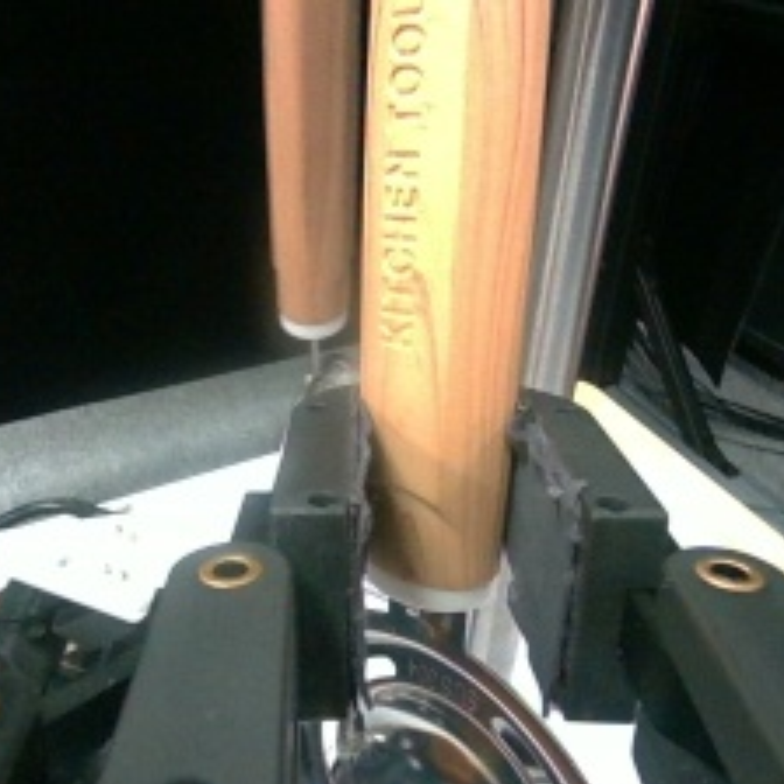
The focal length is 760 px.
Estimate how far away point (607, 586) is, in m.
0.076
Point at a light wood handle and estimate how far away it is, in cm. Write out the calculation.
Position in the image: (456, 103)
Edge pixels: (364, 299), (521, 307)
Apparent size = √((521 − 364)² + (307 − 299)²) = 157 px
Real size ≈ 1.9 cm
Depth = focal length × real size ÷ apparent size = 760 × 1.9 ÷ 157 = 9.2 cm
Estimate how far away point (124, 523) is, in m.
0.318
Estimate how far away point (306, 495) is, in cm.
7.8
